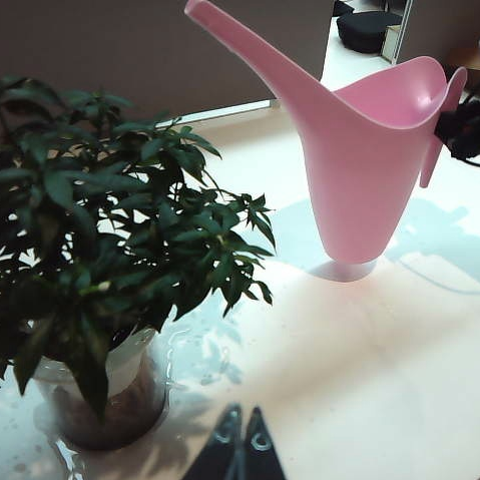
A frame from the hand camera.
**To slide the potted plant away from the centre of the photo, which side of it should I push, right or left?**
right

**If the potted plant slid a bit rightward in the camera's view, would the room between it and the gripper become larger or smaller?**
smaller

